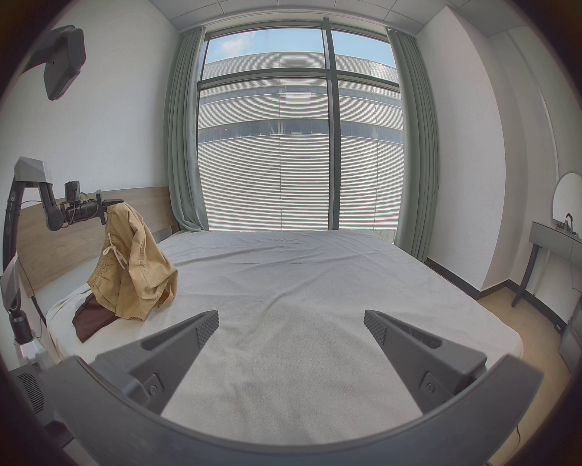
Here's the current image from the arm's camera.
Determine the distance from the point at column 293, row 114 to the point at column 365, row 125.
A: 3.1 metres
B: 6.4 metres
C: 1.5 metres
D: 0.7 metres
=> D: 0.7 metres
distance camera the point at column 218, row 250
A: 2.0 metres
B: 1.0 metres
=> B: 1.0 metres
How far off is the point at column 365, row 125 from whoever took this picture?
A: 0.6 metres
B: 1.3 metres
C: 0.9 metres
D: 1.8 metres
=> B: 1.3 metres
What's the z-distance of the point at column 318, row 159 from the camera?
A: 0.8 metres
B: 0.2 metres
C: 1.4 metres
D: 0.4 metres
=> C: 1.4 metres
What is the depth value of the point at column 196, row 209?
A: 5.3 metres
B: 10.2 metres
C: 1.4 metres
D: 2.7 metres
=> C: 1.4 metres
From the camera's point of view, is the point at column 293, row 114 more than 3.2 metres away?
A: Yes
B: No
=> B: No
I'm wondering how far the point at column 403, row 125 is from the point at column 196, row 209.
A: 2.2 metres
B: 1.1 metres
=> A: 2.2 metres
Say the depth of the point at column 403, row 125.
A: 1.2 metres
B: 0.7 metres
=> A: 1.2 metres
